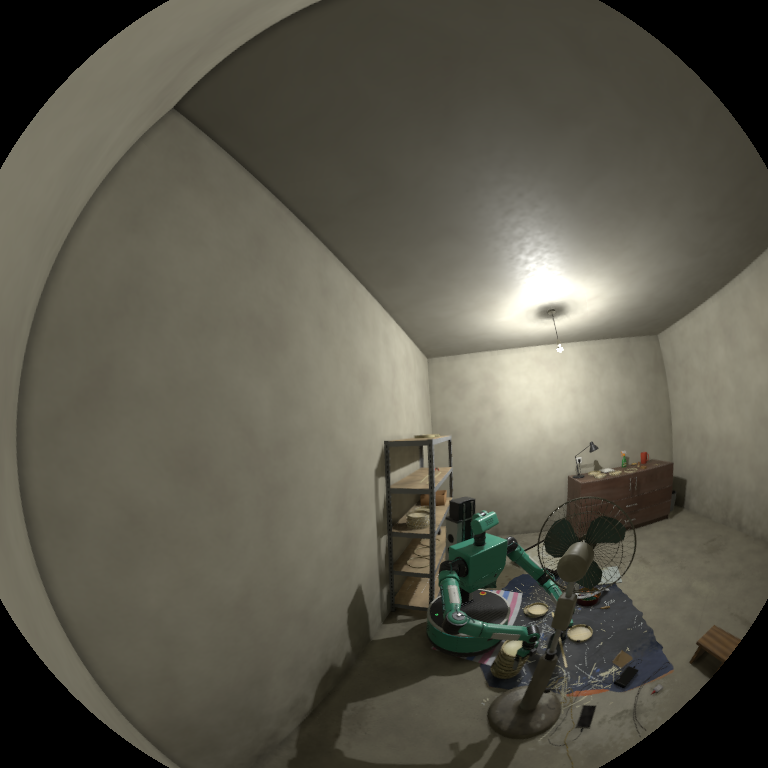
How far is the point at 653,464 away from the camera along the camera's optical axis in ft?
6.708

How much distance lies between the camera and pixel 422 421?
3.140 m

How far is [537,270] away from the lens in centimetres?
155.9

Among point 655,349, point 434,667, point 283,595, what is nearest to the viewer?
point 283,595

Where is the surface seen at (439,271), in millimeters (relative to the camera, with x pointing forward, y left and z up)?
(1668, -377, 765)

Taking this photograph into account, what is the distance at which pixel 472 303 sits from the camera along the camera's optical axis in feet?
6.975

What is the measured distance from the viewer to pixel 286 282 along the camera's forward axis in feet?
3.409

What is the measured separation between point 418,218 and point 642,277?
6.562ft

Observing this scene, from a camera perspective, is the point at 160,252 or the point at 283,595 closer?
the point at 160,252

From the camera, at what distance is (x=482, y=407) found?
341.8 cm

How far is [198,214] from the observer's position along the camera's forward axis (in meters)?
0.588

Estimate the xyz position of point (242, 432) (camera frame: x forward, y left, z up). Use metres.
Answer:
(0.768, 0.459, -0.157)

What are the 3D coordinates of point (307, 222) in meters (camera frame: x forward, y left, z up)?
(1.156, 0.395, 0.834)

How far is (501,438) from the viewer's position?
3255 millimetres

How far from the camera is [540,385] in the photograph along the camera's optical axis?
316.2cm

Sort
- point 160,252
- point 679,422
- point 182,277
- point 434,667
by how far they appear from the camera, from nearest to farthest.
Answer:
point 160,252, point 182,277, point 434,667, point 679,422

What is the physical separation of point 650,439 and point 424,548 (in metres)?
3.524

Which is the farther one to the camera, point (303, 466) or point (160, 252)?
point (303, 466)

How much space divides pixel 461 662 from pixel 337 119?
278.8 centimetres

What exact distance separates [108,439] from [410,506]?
96.55 inches

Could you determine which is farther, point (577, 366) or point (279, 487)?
point (577, 366)

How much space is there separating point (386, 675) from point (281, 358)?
1899 mm

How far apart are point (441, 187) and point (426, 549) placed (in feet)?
8.660
